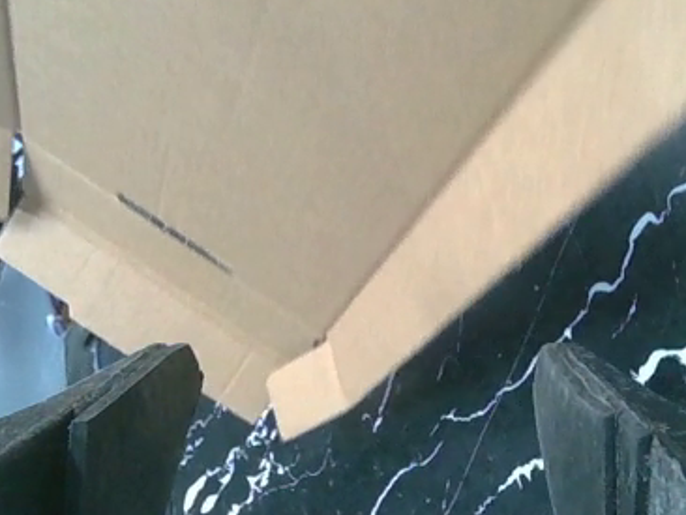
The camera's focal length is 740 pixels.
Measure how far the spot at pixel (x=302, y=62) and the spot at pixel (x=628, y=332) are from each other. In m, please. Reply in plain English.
That's roughly 0.117 metres.
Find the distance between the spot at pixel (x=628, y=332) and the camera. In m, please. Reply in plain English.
0.202 metres from the camera.
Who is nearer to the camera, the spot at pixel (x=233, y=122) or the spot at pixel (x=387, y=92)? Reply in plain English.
The spot at pixel (x=387, y=92) is closer.
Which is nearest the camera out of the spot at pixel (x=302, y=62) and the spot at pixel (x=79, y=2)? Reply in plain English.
Pretty sure it's the spot at pixel (x=302, y=62).
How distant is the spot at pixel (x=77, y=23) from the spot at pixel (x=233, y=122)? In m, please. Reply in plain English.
Somewhere around 0.050 metres.
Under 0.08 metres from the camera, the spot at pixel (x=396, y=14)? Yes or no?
No
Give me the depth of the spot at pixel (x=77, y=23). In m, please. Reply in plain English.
That's 0.196 metres.
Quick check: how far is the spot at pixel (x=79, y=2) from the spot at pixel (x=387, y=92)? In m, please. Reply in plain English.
Around 0.089 metres, point to point.
